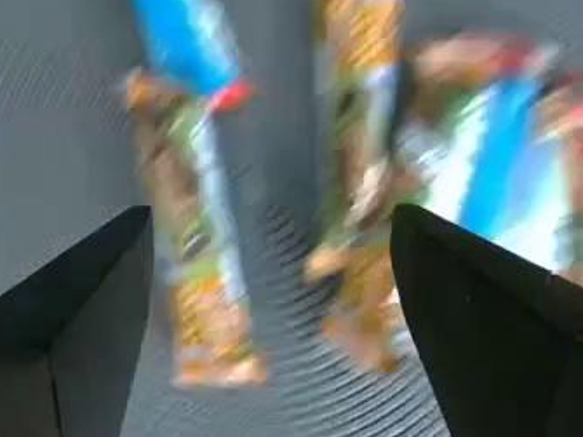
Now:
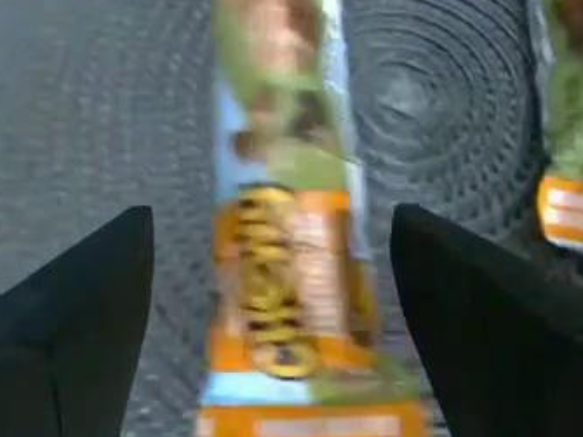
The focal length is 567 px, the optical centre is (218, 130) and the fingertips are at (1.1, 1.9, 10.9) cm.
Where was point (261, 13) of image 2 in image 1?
[168, 185]
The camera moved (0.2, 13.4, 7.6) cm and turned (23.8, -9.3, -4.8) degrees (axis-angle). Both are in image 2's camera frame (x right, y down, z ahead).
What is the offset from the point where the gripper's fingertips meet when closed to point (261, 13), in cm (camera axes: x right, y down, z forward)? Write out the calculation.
Same point in image 1: (168, 185)
Lens distortion: small
Without the rotation = (168, 185) rotated by (-23.8, 9.3, 4.8) degrees = (245, 447)
Disparity in y = 447 - 13 = 434 px
Pixels from centre = 447 - 130 = 317 px
Depth = (focal length * move down - pixels from centre * move ahead) / disparity = (567 * 13.4 - 317 * 7.6) / 434 = (7597.8 - 2409.2) / 434 = 5188.6 / 434 = 12.0 cm
Right of the camera = (x - centre x) * depth / focal length = (261 - 218) * 12.0 / 567 = 0.9 cm
Down from the camera = (y - centre y) * depth / focal length = (13 - 130) * 12.0 / 567 = -2.5 cm
Offset = (right, down, depth) - fingertips = (0.9, -2.5, 12.0) - (1.1, 1.9, 10.9) = (-0.2, -4.4, 1.1) cm
Between the fingers? no
